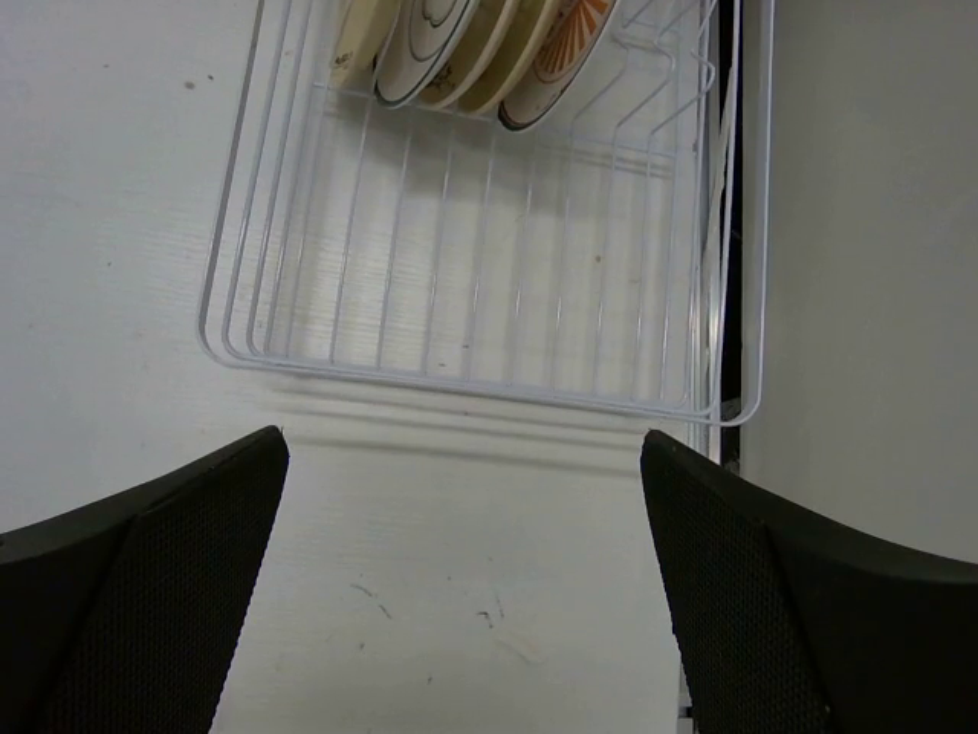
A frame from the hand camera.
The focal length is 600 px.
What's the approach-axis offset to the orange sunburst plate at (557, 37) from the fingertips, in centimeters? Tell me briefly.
The approach-axis offset between the TCP and the orange sunburst plate at (557, 37) is 31.4 cm.
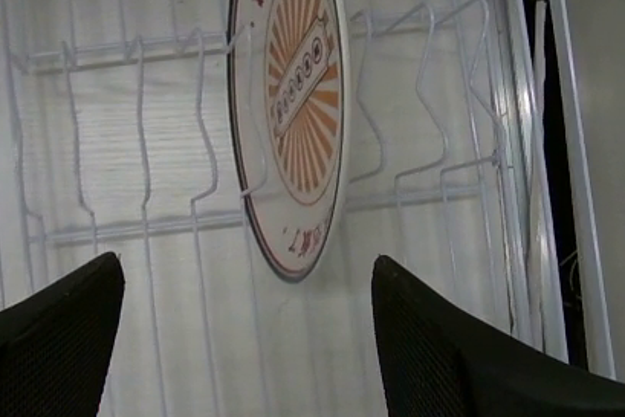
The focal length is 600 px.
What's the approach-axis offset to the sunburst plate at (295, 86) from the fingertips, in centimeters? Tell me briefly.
The approach-axis offset between the TCP and the sunburst plate at (295, 86) is 14.2 cm.
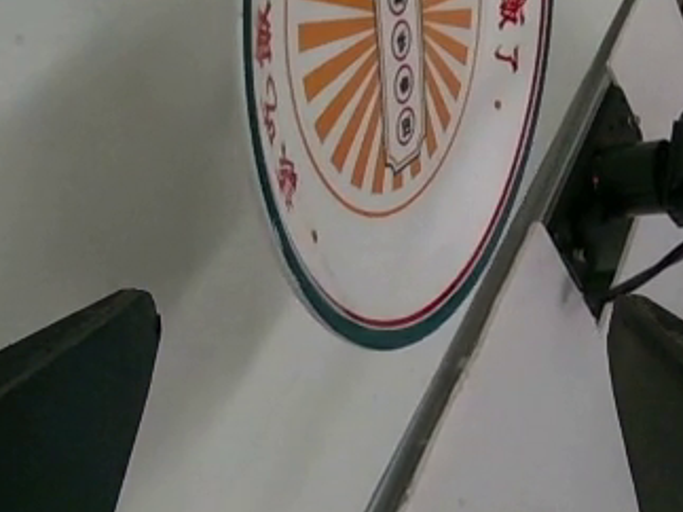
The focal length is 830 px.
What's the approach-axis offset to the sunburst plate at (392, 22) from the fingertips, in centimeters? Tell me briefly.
The approach-axis offset between the TCP and the sunburst plate at (392, 22) is 10.3 cm.
